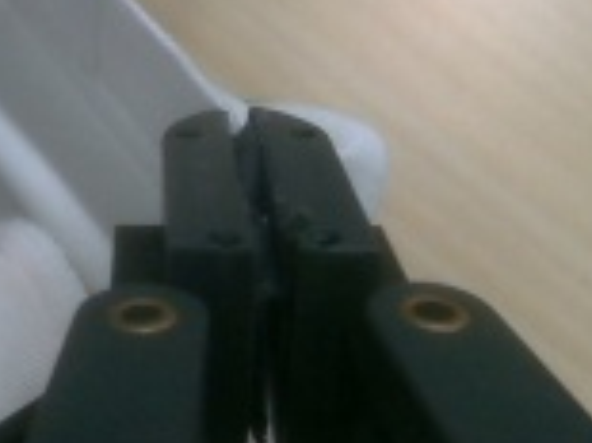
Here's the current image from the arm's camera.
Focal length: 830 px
excess range of point (486, 51) relative to point (135, 337):
19.4 cm
lens-to-point (253, 345) distance:
8.2 cm
sensor-to-point (227, 208) distance:
8.6 cm
which farther point (452, 166) or point (116, 372):
point (452, 166)
depth reading for point (246, 43):
23.3 cm
